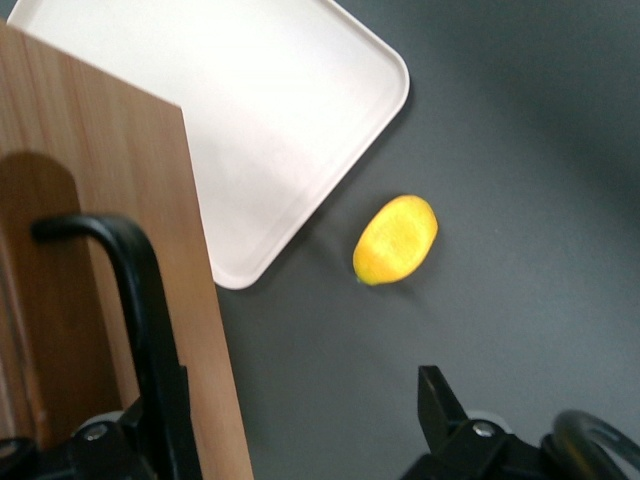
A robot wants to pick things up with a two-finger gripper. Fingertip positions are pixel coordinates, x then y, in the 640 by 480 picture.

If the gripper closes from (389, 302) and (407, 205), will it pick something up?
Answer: No

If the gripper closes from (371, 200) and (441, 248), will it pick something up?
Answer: Yes

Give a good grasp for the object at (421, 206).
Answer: [[361, 215], [428, 266]]

